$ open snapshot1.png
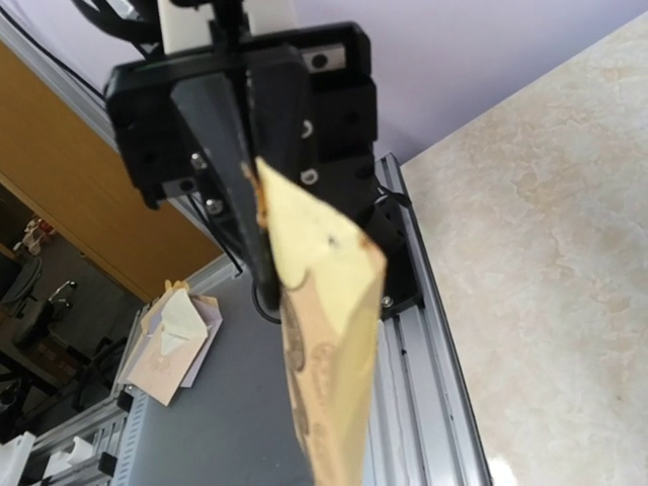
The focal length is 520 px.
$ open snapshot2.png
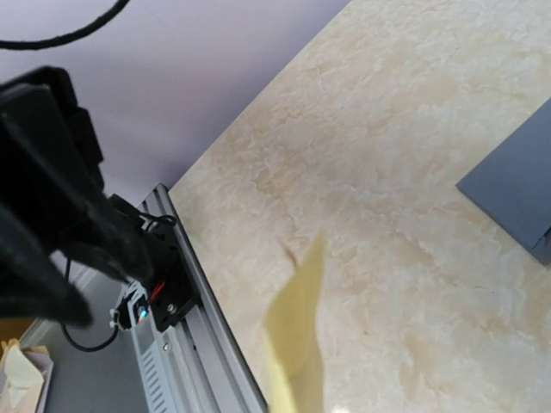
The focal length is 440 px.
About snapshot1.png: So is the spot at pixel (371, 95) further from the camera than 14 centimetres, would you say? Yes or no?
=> Yes
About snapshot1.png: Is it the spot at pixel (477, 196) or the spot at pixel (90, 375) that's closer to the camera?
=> spot at pixel (477, 196)
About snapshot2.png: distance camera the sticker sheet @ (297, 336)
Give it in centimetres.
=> 38.6
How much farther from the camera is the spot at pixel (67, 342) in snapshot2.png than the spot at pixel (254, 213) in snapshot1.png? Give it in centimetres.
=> 52.3
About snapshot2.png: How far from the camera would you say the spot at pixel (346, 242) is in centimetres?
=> 41.2
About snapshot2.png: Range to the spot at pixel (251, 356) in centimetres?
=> 40.8
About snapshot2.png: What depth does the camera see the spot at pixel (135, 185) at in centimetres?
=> 74.3
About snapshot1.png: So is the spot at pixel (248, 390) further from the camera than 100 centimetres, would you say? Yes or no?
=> No
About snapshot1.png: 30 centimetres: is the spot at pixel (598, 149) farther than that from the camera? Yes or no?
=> Yes
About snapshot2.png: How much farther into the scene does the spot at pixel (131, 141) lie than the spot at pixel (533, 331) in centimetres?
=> 44.4
